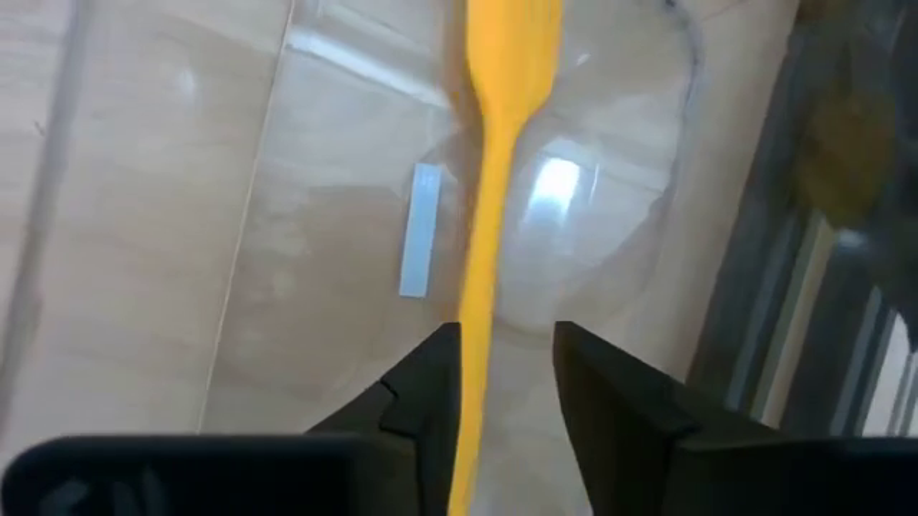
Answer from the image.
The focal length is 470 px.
Only counting the approach direction, the yellow spatula is forward of the fingertip plane by 0.07 meters.
Measured in the wrist cam image, the yellow spatula's vertical distance from the end effector's aim line is 0.07 meters up.
